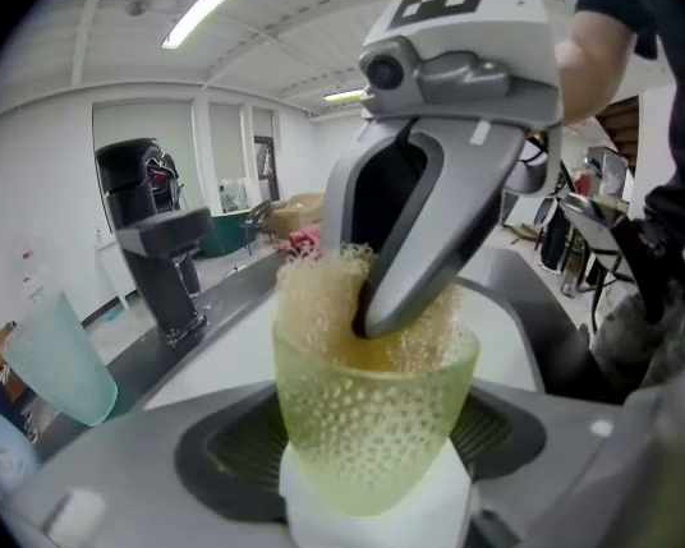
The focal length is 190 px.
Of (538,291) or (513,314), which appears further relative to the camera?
(538,291)

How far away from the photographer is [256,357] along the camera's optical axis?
0.593 ft

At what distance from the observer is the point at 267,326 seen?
22.1 centimetres

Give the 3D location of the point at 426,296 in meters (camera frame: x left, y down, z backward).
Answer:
(-0.033, 0.009, -0.071)

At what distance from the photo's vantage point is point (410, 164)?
9.7 cm

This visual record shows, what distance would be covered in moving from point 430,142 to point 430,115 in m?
0.018

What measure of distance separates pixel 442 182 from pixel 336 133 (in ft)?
18.815

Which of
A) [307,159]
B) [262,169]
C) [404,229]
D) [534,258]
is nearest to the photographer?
[404,229]

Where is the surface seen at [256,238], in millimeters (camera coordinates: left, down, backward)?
(1489, -624, -3225)

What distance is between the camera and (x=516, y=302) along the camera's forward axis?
0.630 feet

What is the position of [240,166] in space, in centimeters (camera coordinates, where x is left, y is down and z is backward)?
(202.9, -212.0, -340.9)

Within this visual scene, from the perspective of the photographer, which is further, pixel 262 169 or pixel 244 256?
pixel 262 169

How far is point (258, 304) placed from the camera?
9.73 inches

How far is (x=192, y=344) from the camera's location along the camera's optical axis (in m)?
0.172

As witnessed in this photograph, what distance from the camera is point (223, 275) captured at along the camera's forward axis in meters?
2.186

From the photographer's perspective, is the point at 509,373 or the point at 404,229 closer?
the point at 404,229

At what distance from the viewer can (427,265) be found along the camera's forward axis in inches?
2.45

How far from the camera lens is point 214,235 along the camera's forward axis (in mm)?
2554

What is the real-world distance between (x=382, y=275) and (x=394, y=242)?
0.044 ft

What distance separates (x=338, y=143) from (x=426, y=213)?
567.4cm

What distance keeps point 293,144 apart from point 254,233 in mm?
2694

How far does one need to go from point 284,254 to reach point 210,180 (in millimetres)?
3588

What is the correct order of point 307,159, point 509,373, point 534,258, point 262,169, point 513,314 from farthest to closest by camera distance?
point 307,159 → point 262,169 → point 534,258 → point 513,314 → point 509,373
